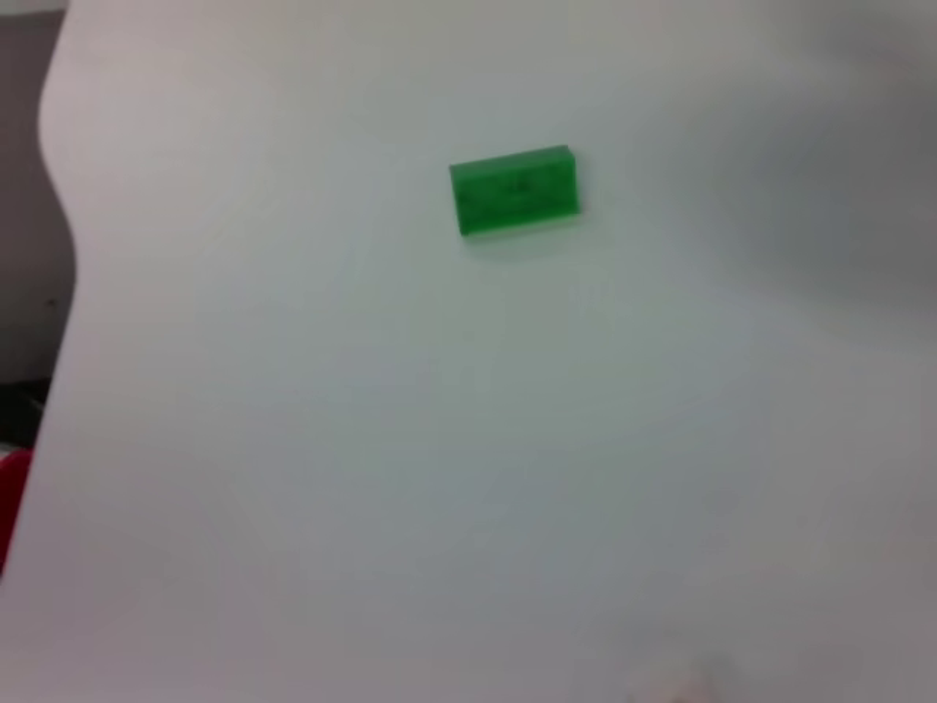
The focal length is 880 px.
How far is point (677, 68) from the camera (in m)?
0.246
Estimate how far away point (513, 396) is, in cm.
21.4
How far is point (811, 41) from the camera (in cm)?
24.8
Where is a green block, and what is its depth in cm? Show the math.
Pixel: (519, 189)
Edges: (456, 201), (575, 179)
Size in pixels = √((575 − 456)² + (201 − 179)²) = 121 px
Physical size ≈ 3.1 cm
Depth = focal length × physical size ÷ size in pixels = 880 × 3.1 ÷ 121 = 22.5 cm
